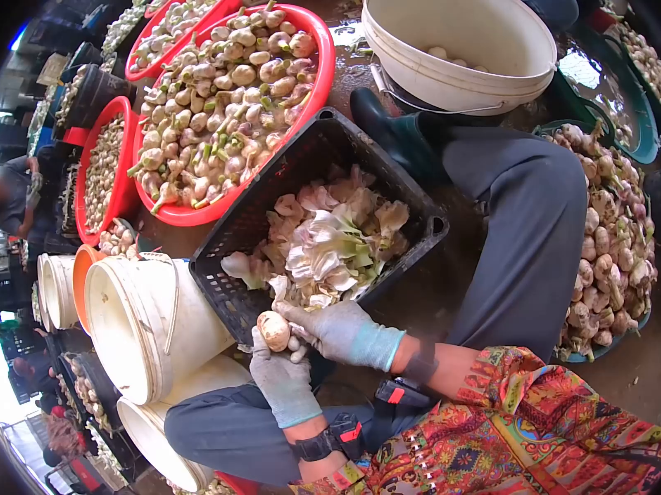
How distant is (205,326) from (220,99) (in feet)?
1.749

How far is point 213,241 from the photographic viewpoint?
18.85 inches

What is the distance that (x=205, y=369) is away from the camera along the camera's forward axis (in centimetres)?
65.7

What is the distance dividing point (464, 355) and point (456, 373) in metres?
0.028

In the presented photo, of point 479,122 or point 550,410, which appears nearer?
point 550,410

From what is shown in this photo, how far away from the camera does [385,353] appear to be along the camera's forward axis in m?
0.288

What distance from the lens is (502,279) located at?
0.254 m

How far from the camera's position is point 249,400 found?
0.375 m

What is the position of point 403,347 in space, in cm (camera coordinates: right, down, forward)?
(9.0, 12.4, 29.0)

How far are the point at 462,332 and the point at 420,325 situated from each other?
29.0cm

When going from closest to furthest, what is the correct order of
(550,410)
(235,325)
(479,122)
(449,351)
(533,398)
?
(550,410) → (533,398) → (449,351) → (479,122) → (235,325)

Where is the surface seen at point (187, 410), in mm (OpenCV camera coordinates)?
(-232, 256, 296)

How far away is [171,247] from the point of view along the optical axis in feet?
2.588

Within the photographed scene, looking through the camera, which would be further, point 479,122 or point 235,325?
point 235,325

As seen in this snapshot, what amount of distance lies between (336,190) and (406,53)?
339 mm

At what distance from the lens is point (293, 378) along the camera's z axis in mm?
292

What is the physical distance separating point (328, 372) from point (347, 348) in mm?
322

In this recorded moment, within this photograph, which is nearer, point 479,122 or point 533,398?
point 533,398

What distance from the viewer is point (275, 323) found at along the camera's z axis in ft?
1.031

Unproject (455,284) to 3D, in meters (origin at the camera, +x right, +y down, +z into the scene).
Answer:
(0.305, 0.089, 0.567)

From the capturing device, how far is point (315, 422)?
27.2 centimetres

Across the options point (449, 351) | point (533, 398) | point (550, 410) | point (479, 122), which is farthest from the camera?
point (479, 122)

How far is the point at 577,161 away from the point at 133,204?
1409 millimetres
